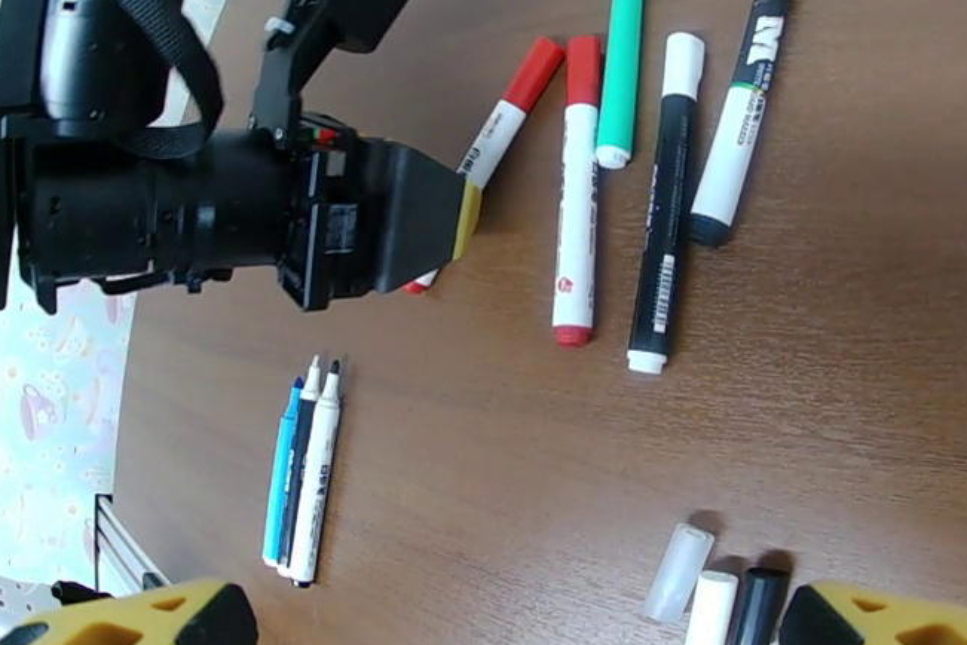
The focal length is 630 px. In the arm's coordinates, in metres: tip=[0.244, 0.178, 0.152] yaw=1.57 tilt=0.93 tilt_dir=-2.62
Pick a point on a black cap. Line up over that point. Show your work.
Black cap: at (762, 584)
Where the gripper would land: (764, 532)
Gap right in the picture ≈ 0.002 m
Gap up in the picture ≈ -0.018 m
Picture right, in the arm's axes = (cos(yaw), sin(yaw)) = (cos(1.57), sin(1.57)) = (0.001, 1.000)
Picture up, in the arm's axes = (-sin(yaw), cos(yaw)) = (-1.000, 0.001)
Move = gap right × picture right + gap up × picture up = 0.002 × (0.001, 1.000) + (-0.018) × (-1.000, 0.001) = (0.018, 0.002) m
New position = tip + move = (0.244, 0.178) + (0.018, 0.002) = (0.262, 0.180) m
Distance to move = √(0.018² + 0.002²) = 0.018 m
Lined up already (within 0.02 m)? 0.018 < 0.02, so yes
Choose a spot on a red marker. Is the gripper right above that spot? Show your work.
Red marker: at (584, 61)
Where the gripper would land: (764, 532)
Gap right in the picture ≈ -0.055 m
Gap up in the picture ≈ 0.206 m
Picture right, in the arm's axes = (cos(yaw), sin(yaw)) = (cos(1.57), sin(1.57)) = (0.001, 1.000)
Picture up, in the arm's axes = (-sin(yaw), cos(yaw)) = (-1.000, 0.001)
Move = gap right × picture right + gap up × picture up = -0.055 × (0.001, 1.000) + 0.206 × (-1.000, 0.001) = (-0.206, -0.055) m
New position = tip + move = (0.244, 0.178) + (-0.206, -0.055) = (0.038, 0.123) m
Distance to move = √((-0.206)² + (-0.055)²) = 0.213 m
Lined up (within 0.02 m)? 0.213 ≥ 0.02, so no
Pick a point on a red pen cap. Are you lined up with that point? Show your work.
Red pen cap: at (542, 61)
Where the gripper would land: (764, 532)
Gap right in the picture ≈ -0.079 m
Gap up in the picture ≈ 0.218 m
Picture right, in the arm's axes = (cos(yaw), sin(yaw)) = (cos(1.57), sin(1.57)) = (0.001, 1.000)
Picture up, in the arm's axes = (-sin(yaw), cos(yaw)) = (-1.000, 0.001)
Move = gap right × picture right + gap up × picture up = -0.079 × (0.001, 1.000) + 0.218 × (-1.000, 0.001) = (-0.218, -0.079) m
New position = tip + move = (0.244, 0.178) + (-0.218, -0.079) = (0.026, 0.099) m
Distance to move = √((-0.218)² + (-0.079)²) = 0.232 m
Lined up (within 0.02 m)? 0.232 ≥ 0.02, so no
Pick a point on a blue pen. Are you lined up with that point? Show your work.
Blue pen: at (287, 424)
Where the gripper would land: (764, 532)
Gap right in the picture ≈ -0.271 m
Gap up in the picture ≈ 0.054 m
Picture right, in the arm's axes = (cos(yaw), sin(yaw)) = (cos(1.57), sin(1.57)) = (0.001, 1.000)
Picture up, in the arm's axes = (-sin(yaw), cos(yaw)) = (-1.000, 0.001)
Move = gap right × picture right + gap up × picture up = -0.271 × (0.001, 1.000) + 0.054 × (-1.000, 0.001) = (-0.054, -0.271) m
New position = tip + move = (0.244, 0.178) + (-0.054, -0.271) = (0.190, -0.093) m
Distance to move = √((-0.054)² + (-0.271)²) = 0.276 m
Lined up (within 0.02 m)? 0.276 ≥ 0.02, so no
